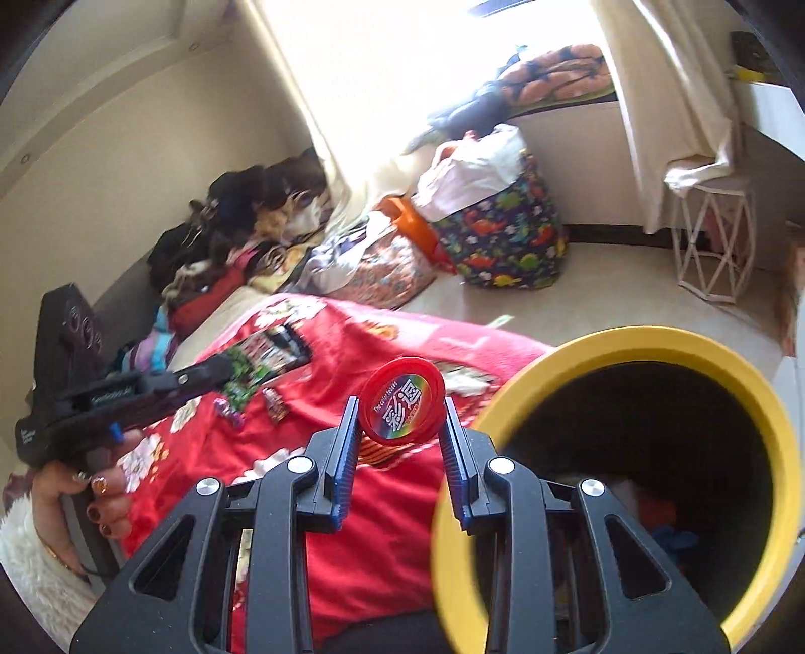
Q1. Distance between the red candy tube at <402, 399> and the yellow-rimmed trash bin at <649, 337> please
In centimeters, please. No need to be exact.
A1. 21 centimeters

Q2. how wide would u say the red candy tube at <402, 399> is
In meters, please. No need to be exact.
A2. 0.03 meters

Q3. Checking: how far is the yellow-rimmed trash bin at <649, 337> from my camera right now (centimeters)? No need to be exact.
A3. 18 centimeters

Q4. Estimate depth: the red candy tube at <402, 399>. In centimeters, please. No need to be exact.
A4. 10 centimeters

